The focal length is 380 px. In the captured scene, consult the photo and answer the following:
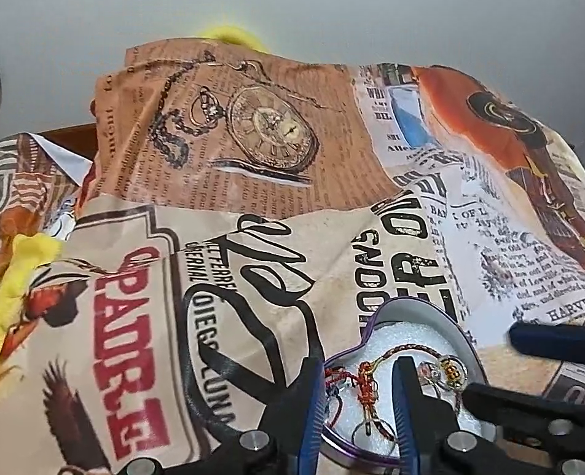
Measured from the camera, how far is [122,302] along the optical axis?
0.699ft

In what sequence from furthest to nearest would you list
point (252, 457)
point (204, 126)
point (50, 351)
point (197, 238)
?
point (204, 126), point (197, 238), point (50, 351), point (252, 457)

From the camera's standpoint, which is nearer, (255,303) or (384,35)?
(255,303)

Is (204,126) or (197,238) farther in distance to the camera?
(204,126)

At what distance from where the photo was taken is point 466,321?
0.775 feet

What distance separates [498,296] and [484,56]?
140.2 cm

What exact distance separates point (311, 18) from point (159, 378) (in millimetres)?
1256

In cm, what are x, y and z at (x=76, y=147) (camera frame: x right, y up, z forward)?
(-45.7, 19.3, 68.2)

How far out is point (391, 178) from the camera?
45.9cm

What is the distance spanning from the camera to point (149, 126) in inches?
15.63

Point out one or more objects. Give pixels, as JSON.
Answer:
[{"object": "printed newspaper-pattern bedspread", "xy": [249, 223]}, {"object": "red braided thread bracelet", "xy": [365, 391]}]

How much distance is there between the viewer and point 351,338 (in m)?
0.23

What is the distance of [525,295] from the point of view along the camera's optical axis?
0.819ft

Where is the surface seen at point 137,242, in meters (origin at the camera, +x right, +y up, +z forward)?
(-0.157, -0.002, 0.359)

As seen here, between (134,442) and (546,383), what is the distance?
9.53 inches

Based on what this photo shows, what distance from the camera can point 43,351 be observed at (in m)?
0.19

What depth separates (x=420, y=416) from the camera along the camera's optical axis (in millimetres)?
81

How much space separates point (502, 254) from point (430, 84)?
0.47 m
